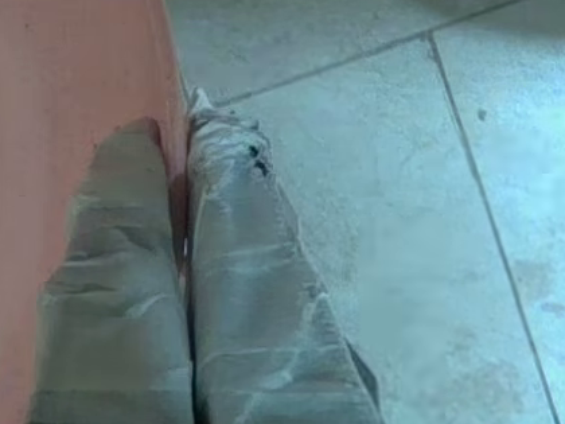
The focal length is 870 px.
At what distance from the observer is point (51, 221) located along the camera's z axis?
0.156 meters

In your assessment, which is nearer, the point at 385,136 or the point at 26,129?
the point at 26,129

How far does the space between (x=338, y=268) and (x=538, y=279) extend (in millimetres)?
140

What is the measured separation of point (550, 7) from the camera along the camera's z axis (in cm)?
63.4

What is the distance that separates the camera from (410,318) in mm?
690

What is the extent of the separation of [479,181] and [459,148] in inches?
1.07

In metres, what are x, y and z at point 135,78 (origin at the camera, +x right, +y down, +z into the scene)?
(-0.024, -0.021, 0.138)

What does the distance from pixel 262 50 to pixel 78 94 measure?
1.715 feet

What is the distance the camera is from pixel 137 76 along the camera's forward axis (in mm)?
138

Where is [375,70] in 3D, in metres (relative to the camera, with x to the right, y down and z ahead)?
(0.064, -0.103, 0.655)

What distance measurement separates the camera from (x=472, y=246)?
67.4 cm

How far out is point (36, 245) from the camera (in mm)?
158

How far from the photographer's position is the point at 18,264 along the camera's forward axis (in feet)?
0.525

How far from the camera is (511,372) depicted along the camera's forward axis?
2.264ft

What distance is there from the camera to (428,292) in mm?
685

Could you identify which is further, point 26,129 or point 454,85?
point 454,85

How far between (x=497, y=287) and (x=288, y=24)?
0.245 metres

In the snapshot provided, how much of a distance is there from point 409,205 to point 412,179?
19 millimetres

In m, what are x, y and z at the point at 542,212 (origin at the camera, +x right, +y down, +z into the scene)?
(0.179, -0.001, 0.663)

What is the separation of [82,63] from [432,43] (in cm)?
52.7
